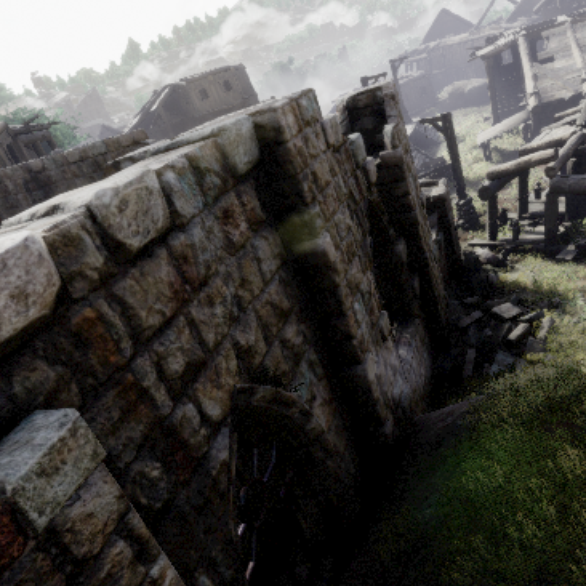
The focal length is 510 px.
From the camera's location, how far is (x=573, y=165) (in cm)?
1676

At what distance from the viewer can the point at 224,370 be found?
4106 mm

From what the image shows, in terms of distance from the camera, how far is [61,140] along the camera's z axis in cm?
4532

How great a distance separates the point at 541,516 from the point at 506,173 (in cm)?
1502

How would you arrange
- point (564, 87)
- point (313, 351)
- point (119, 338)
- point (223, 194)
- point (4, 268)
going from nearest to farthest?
point (4, 268) → point (119, 338) → point (223, 194) → point (313, 351) → point (564, 87)

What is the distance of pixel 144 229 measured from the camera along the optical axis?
3422mm

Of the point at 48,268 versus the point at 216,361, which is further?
the point at 216,361

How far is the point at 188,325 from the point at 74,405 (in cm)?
108

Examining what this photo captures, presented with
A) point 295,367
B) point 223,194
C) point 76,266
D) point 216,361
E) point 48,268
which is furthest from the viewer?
point 295,367

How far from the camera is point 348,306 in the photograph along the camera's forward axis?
5867 mm

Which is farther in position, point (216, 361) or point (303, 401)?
point (303, 401)

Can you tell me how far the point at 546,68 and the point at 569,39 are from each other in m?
2.37

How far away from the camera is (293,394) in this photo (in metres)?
5.07

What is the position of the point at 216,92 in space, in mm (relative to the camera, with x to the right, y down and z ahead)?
(-6575, -17841, 46258)

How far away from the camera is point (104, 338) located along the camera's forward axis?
310 centimetres

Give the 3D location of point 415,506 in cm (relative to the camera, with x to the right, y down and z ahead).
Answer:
(136, 235, 555)

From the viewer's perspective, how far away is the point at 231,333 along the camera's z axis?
4258 mm

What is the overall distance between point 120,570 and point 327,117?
6.04 meters

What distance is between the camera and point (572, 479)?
13.9 feet

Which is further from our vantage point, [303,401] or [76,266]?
[303,401]

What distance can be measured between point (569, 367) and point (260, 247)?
4.22m

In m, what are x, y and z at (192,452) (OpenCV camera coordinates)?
(-0.68, 1.10, 3.63)

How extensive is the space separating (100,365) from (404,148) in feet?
28.9
